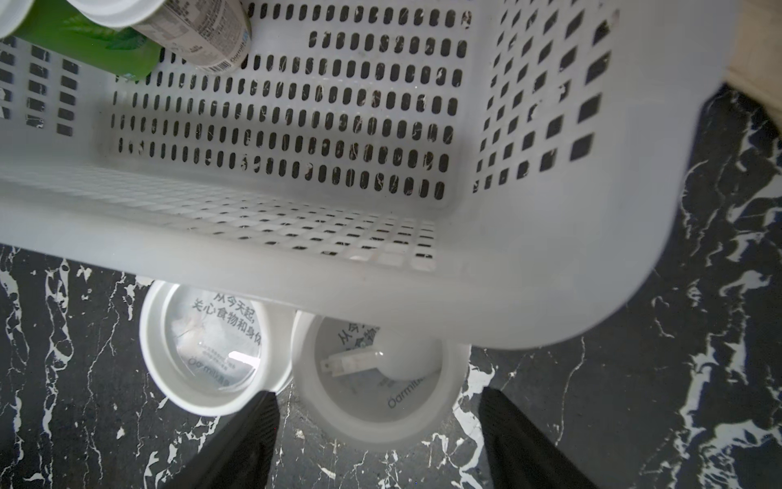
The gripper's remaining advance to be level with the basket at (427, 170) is 4.2 in.
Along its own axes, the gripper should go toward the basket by 1.1 in right and 2.1 in up.
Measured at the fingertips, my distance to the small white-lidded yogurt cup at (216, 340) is 3.2 in.
